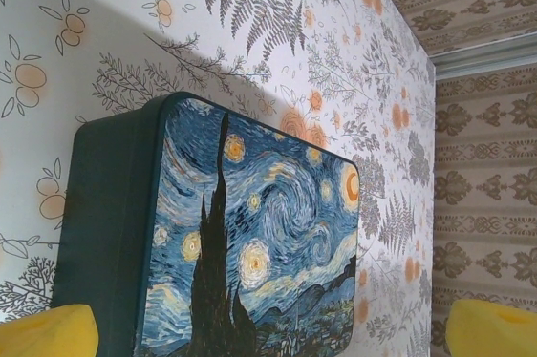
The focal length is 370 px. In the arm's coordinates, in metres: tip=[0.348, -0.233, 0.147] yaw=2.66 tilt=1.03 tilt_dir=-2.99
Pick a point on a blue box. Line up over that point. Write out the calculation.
Blue box: pixel (243, 259)
Where the gripper would land: (129, 289)
Gap right in the picture: about 0.053 m
Gap up in the picture: about 0.005 m
Picture right, in the arm's axes = (cos(yaw), sin(yaw)) = (cos(2.66), sin(2.66)) = (-0.886, 0.463)
Picture up, in the arm's axes = (-sin(yaw), cos(yaw)) = (-0.463, -0.886)
Move = gap right * picture right + gap up * picture up = 0.053 * (-0.886, 0.463) + 0.005 * (-0.463, -0.886) = (-0.049, 0.020) m
New position = tip + move = (0.348, -0.233) + (-0.049, 0.020) = (0.299, -0.213) m
Distance to move = sqrt((-0.049)^2 + 0.020^2) = 0.053 m
Lined up before moving (within 0.02 m)? 0.053 >= 0.02, so no
